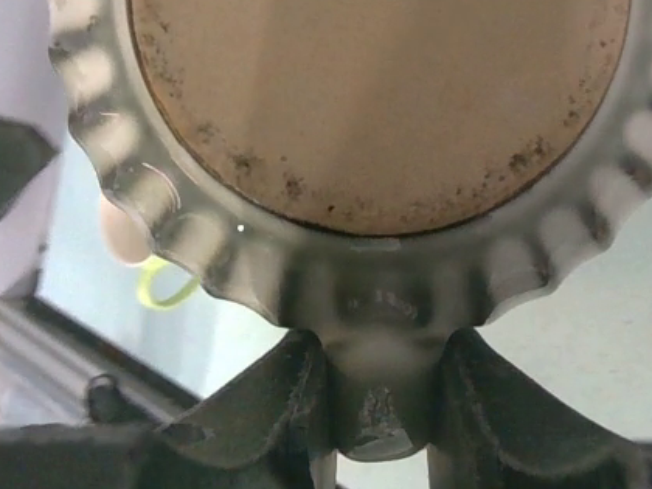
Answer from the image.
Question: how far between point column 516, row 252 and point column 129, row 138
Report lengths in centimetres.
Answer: approximately 6.4 cm

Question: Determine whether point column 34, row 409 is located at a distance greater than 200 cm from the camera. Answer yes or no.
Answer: no

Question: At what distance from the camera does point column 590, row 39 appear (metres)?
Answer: approximately 0.097 m

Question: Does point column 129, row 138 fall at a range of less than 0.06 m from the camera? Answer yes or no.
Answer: no

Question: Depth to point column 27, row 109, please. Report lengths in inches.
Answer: approximately 30.6 in

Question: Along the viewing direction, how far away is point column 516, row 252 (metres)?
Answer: approximately 0.106 m

